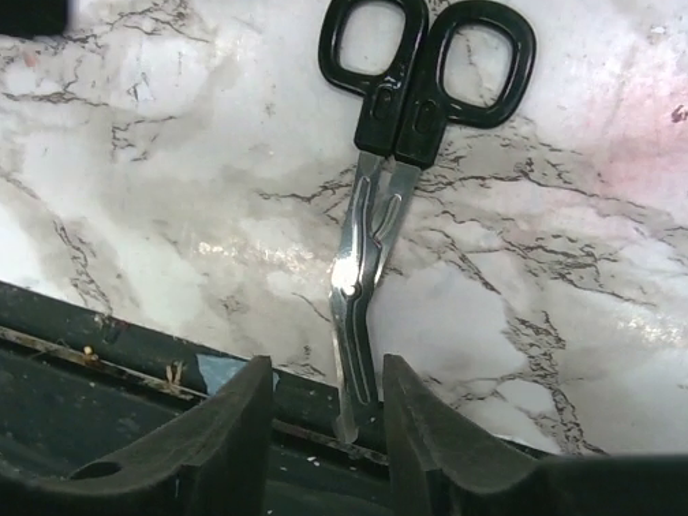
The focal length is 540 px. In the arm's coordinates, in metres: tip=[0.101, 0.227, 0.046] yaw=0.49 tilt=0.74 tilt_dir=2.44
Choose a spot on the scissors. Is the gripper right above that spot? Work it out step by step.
Scissors: at (408, 108)
Going straight down, the gripper lands at: (362, 340)
Error right in the picture ≈ 0.016 m
Error up in the picture ≈ 0.072 m
Picture right, in the arm's axes = (cos(yaw), sin(yaw)) = (cos(0.49), sin(0.49)) = (0.882, 0.471)
Picture up, in the arm's axes = (-sin(yaw), cos(yaw)) = (-0.471, 0.882)
Move = error right * picture right + error up * picture up = 0.016 * (0.882, 0.471) + 0.072 * (-0.471, 0.882) = (-0.020, 0.071) m
New position = tip + move = (0.101, 0.227) + (-0.020, 0.071) = (0.081, 0.298) m
Distance to move = sqrt((-0.020)^2 + 0.071^2) = 0.074 m
Lined up (within 0.02 m)? 0.074 >= 0.02, so no
